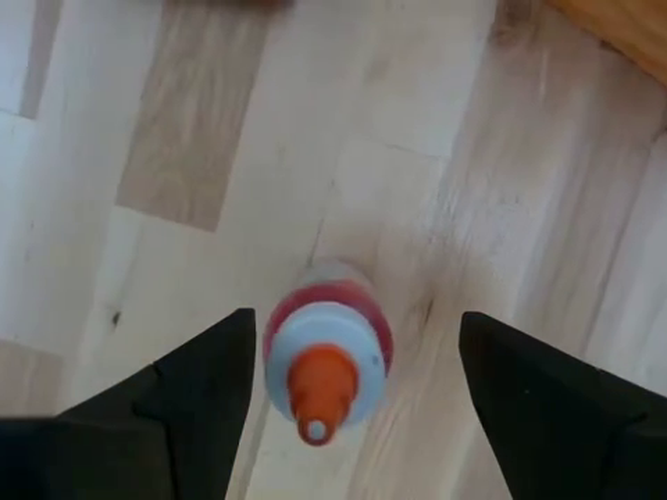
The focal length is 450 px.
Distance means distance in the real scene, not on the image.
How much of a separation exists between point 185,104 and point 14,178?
0.277 ft

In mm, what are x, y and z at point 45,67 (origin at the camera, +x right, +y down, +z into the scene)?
(-126, -80, 191)

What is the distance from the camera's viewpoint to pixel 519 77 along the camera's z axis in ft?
0.61

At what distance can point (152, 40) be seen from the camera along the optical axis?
0.19 meters

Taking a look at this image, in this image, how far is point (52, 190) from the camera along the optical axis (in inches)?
7.65

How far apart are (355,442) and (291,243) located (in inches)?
3.58

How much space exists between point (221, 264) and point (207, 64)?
0.09m

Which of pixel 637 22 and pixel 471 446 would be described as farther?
pixel 471 446

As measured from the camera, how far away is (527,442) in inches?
3.14

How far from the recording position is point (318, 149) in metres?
0.19

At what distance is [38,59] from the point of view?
0.19m

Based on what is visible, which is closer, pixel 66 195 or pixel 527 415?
pixel 527 415

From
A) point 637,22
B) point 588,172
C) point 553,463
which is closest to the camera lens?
point 553,463

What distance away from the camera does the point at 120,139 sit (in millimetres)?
192

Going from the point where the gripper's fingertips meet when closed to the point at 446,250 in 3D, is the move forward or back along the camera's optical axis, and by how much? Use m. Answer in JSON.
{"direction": "forward", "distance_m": 0.081}

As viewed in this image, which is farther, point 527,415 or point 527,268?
point 527,268

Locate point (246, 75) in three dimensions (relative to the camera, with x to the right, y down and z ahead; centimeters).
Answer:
(-3.7, -7.3, 18.9)

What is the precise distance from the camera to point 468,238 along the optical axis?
0.623 ft

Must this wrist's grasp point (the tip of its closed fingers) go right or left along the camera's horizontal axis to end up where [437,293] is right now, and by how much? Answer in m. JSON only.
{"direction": "right", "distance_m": 0.037}

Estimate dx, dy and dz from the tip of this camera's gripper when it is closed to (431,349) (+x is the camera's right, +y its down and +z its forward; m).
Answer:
(0.035, 0.023, 0.084)

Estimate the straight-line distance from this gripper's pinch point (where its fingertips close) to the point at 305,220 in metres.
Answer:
0.09

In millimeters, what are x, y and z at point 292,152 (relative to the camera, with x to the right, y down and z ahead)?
(-17, -41, 190)

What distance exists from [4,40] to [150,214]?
3.93 inches

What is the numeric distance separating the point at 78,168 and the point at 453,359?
7.18 inches

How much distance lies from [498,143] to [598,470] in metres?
0.15

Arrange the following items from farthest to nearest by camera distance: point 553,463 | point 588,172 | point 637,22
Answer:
point 588,172, point 637,22, point 553,463

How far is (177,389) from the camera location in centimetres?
6.6
